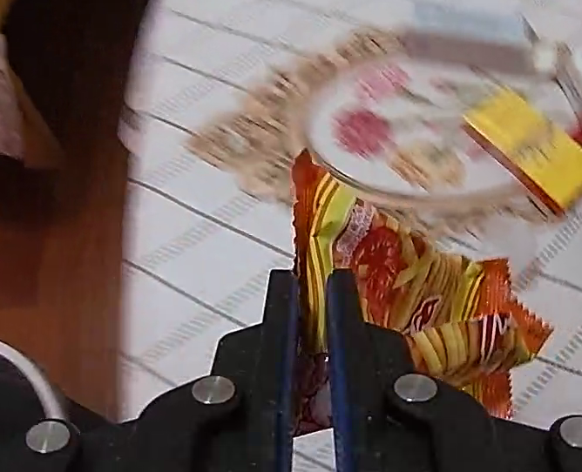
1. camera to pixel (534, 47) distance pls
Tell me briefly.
0.425m or so.
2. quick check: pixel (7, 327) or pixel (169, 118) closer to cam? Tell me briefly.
Should be pixel (169, 118).
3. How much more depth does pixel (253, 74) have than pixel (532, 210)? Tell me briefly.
0.078m behind.
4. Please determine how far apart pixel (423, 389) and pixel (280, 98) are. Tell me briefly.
Around 0.373m, point to point.
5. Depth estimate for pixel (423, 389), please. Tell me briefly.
It's 0.081m away.
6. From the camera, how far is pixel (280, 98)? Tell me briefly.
About 0.427m.
